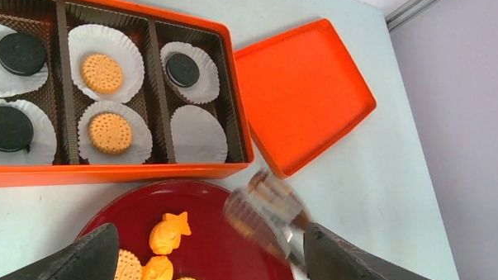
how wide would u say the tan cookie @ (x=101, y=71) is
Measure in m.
To fit around the tan cookie @ (x=101, y=71), the fingers should spread 0.048 m.
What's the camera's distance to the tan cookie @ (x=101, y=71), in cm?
The camera is separated from the tan cookie @ (x=101, y=71) by 41.2 cm.
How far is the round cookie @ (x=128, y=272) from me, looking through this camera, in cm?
The distance from the camera to the round cookie @ (x=128, y=272) is 37.0 cm.
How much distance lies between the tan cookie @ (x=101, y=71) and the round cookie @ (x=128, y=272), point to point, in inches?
The distance separating the tan cookie @ (x=101, y=71) and the round cookie @ (x=128, y=272) is roughly 9.1 in.
